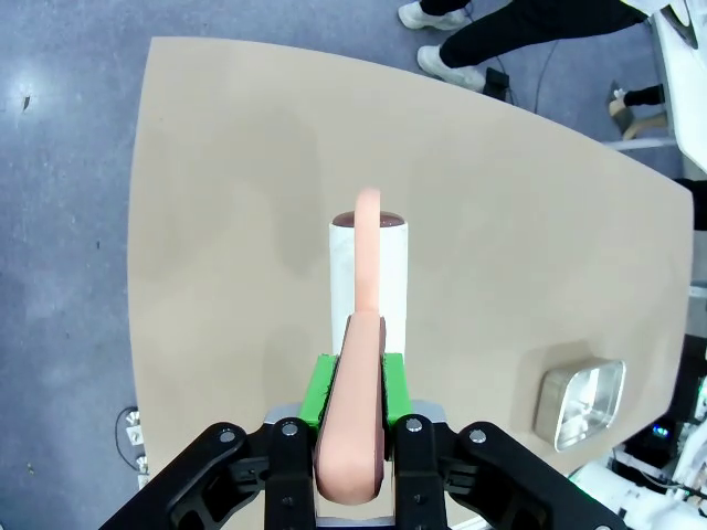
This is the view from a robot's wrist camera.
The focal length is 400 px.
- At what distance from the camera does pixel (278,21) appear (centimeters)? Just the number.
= 114
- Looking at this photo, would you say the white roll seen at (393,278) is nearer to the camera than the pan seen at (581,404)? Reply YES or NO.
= YES
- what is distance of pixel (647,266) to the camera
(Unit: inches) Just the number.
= 26
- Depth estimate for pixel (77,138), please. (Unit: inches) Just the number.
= 37
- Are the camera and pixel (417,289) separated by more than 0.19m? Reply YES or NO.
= YES
